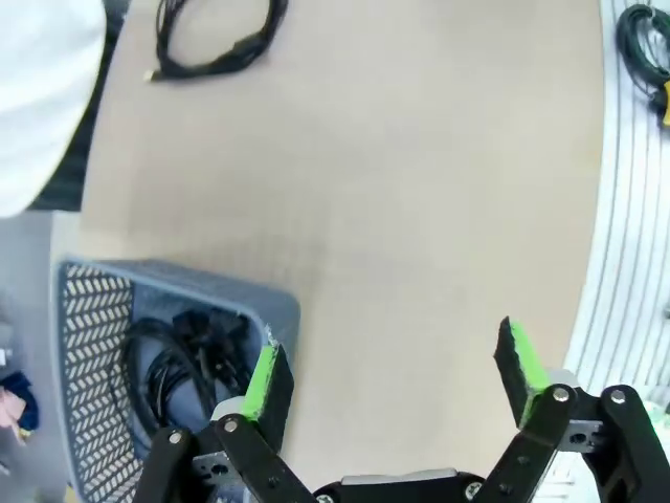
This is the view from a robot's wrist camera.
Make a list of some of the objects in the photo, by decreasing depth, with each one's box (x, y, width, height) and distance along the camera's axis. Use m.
- black coiled cable: [151, 0, 137, 81], 0.351 m
- black coiled cable: [120, 311, 131, 128], 0.343 m
- gray plastic basket: [53, 259, 246, 244], 0.342 m

